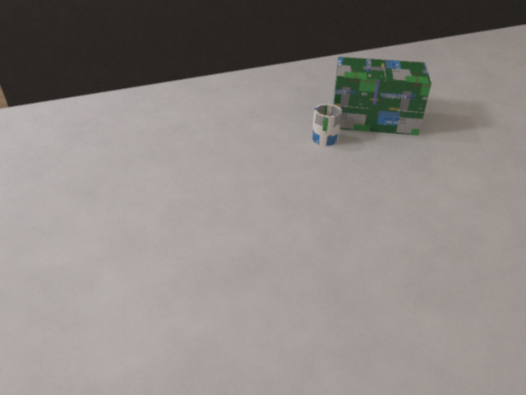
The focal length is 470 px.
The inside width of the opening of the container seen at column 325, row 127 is 1.3 inches.
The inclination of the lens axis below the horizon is 39°.
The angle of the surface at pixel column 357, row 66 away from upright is 90°.
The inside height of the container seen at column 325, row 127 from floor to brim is 1.6 inches.
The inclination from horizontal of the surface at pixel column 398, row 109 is 90°.
